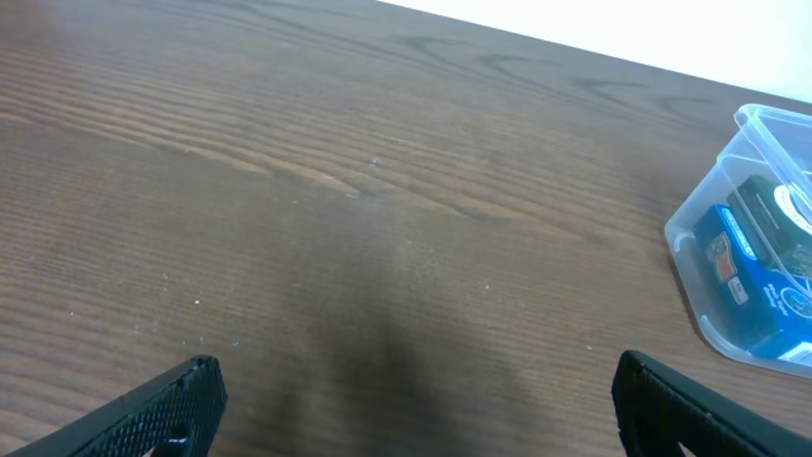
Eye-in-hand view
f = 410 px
Quick one: lateral offset from the jaws to the blue box @ column 768, row 306 (cm)?
right: 18.8cm
What's the remaining forward stroke to the blue box @ column 768, row 306 (cm)?
about 10.3cm
